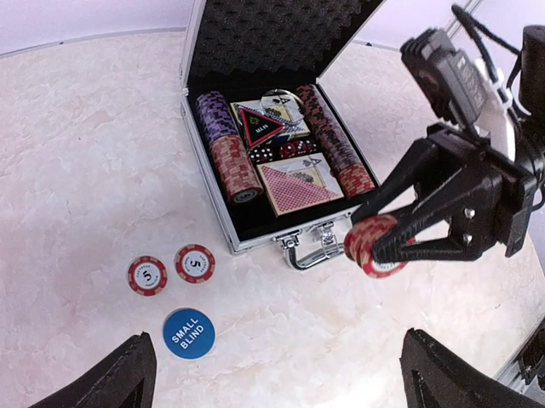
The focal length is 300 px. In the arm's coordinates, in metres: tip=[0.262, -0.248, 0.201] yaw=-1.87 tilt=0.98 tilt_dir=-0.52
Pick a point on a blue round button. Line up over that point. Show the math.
Blue round button: pixel (188, 331)
Going straight down, the gripper lands at: (212, 350)
Error right in the image ~ -0.023 m
Error up in the image ~ 0.017 m
Image right, in the arm's axes = (cos(yaw), sin(yaw)) = (cos(-1.87), sin(-1.87)) = (-0.295, -0.956)
Image up, in the arm's axes = (-sin(yaw), cos(yaw)) = (0.956, -0.295)
Move = error right * image right + error up * image up = -0.023 * (-0.295, -0.956) + 0.017 * (0.956, -0.295) = (0.023, 0.017) m
Target = tip + move = (0.262, -0.248) + (0.023, 0.017) = (0.285, -0.231) m
Distance to move = sqrt(0.023**2 + 0.017**2) = 0.029 m
Lined up already (within 0.02 m)? 0.029 >= 0.02, so no
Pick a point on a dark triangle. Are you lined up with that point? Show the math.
Dark triangle: pixel (260, 127)
Going straight down, the gripper lands at: (212, 350)
Error right in the image ~ 0.035 m
Error up in the image ~ 0.243 m
Image right, in the arm's axes = (cos(yaw), sin(yaw)) = (cos(-1.87), sin(-1.87)) = (-0.295, -0.956)
Image up, in the arm's axes = (-sin(yaw), cos(yaw)) = (0.956, -0.295)
Move = error right * image right + error up * image up = 0.035 * (-0.295, -0.956) + 0.243 * (0.956, -0.295) = (0.222, -0.105) m
Target = tip + move = (0.262, -0.248) + (0.222, -0.105) = (0.484, -0.353) m
Distance to move = sqrt(0.222**2 + (-0.105)**2) = 0.246 m
Lined up (within 0.02 m)? 0.246 >= 0.02, so no
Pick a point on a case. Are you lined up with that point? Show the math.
Case: pixel (249, 48)
Going straight down, the gripper lands at: (212, 350)
Error right in the image ~ 0.004 m
Error up in the image ~ 0.318 m
Image right, in the arm's axes = (cos(yaw), sin(yaw)) = (cos(-1.87), sin(-1.87)) = (-0.295, -0.956)
Image up, in the arm's axes = (-sin(yaw), cos(yaw)) = (0.956, -0.295)
Move = error right * image right + error up * image up = 0.004 * (-0.295, -0.956) + 0.318 * (0.956, -0.295) = (0.303, -0.098) m
Target = tip + move = (0.262, -0.248) + (0.303, -0.098) = (0.565, -0.346) m
Distance to move = sqrt(0.303**2 + (-0.098)**2) = 0.318 m
Lined up (within 0.02 m)? 0.318 >= 0.02, so no
